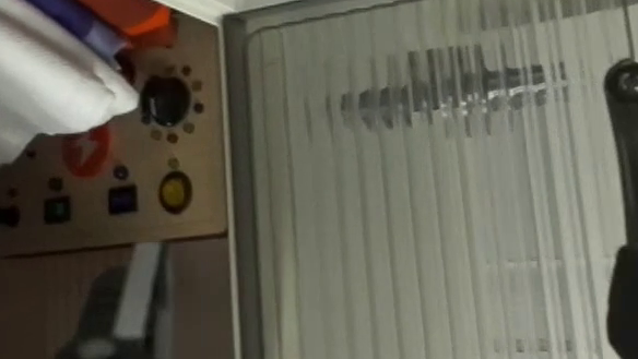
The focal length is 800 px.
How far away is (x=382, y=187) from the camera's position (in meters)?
0.389

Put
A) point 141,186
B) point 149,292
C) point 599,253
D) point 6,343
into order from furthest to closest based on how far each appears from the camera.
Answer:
point 6,343, point 141,186, point 599,253, point 149,292

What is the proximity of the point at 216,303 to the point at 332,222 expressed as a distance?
0.075 metres

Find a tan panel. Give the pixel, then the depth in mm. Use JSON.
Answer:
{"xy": [205, 138], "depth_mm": 416}

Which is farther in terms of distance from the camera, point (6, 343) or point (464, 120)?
point (6, 343)

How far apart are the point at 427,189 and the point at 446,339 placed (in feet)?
0.229

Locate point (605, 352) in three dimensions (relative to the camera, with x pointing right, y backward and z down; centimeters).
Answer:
(11.9, -34.9, 7.3)

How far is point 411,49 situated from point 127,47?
6.07 inches

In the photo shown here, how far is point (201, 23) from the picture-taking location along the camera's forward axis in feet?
1.373

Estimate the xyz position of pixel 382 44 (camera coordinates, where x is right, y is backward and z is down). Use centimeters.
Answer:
(3.0, -39.8, -6.6)

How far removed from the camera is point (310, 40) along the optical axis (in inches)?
15.96

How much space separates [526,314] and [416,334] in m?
0.048

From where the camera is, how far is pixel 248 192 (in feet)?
1.315

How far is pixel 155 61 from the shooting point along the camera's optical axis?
432 mm

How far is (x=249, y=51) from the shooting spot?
0.412 meters

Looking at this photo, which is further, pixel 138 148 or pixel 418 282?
pixel 138 148

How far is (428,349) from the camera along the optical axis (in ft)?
1.215

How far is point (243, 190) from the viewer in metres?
0.400

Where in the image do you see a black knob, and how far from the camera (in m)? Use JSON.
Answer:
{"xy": [164, 104], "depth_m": 0.427}
